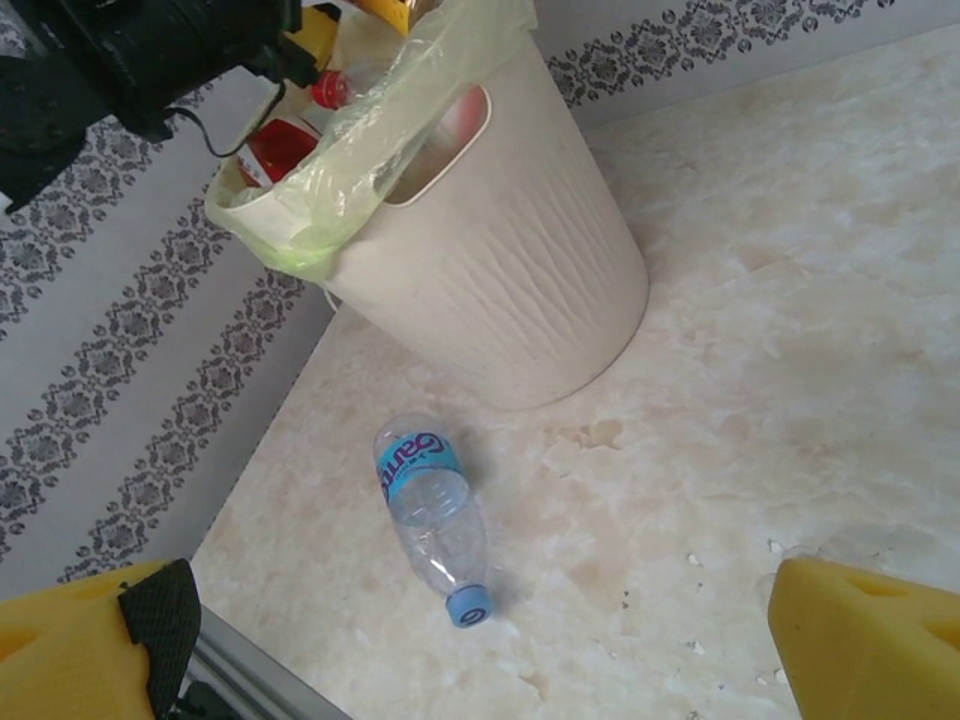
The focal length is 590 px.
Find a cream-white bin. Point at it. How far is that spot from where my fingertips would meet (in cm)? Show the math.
Where the fingertips would meet: pixel (484, 589), depth: about 9.3 cm
Cream-white bin: pixel (507, 273), depth: about 41.5 cm
Forward = object depth - fingertip depth = 41.5 - 9.3 = 32.2 cm
Right of the fingertips: about 1.9 cm
Down from the fingertips: about -10.0 cm
Distance = sqrt(forward^2 + right^2 + down^2) = sqrt(32.2^2 + 1.9^2 + (-10.0)^2) = 33.8 cm
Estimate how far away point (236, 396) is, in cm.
85.1
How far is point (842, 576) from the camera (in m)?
0.082
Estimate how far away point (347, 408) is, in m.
0.728
